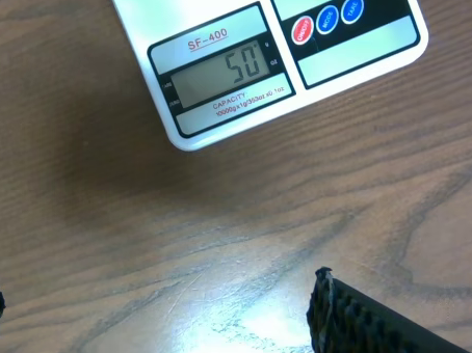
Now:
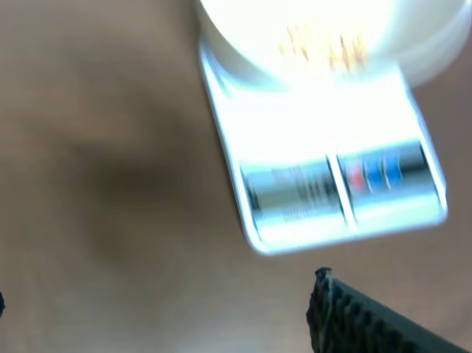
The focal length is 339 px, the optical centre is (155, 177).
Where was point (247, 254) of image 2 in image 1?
[176, 153]
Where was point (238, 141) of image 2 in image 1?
[137, 6]
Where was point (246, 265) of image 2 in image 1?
[176, 165]
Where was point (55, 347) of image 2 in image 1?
out of view
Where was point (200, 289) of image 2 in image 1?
[124, 205]
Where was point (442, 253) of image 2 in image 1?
[419, 102]
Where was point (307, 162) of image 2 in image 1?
[232, 15]
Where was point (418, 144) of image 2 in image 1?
out of view
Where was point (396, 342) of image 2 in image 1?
on the gripper
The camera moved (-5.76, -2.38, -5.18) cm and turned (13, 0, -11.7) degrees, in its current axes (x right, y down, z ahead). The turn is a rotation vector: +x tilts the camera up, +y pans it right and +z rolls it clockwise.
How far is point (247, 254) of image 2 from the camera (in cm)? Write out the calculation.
Same point in image 1: (176, 153)
Lens distortion: small
Without the rotation = (176, 153) rotated by (-13, 0, 11.7) degrees = (173, 235)
Disparity in x = 173 − 247 = -74 px
Pixels from centre = 173 − 155 = 18 px
Depth = (focal length × move right − pixels from centre × move ahead) / disparity = (339 × (-5.76) − 18 × (-5.18)) / (-74) = (-1952.64 − (-93.24)) / (-74) = -1859.4 / (-74) = 25.1 cm
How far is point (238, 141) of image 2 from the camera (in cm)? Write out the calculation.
Same point in image 1: (137, 6)
Lens distortion: small
Without the rotation = (137, 6) rotated by (-13, 0, 11.7) degrees = (163, 93)
Disparity in x = 163 − 238 = -75 px
Pixels from centre = 163 − 155 = 8 px
Depth = (focal length × move right − pixels from centre × move ahead) / disparity = (339 × (-5.76) − 8 × (-5.18)) / (-75) = (-1952.64 − (-41.44)) / (-75) = -1911.2 / (-75) = 25.5 cm
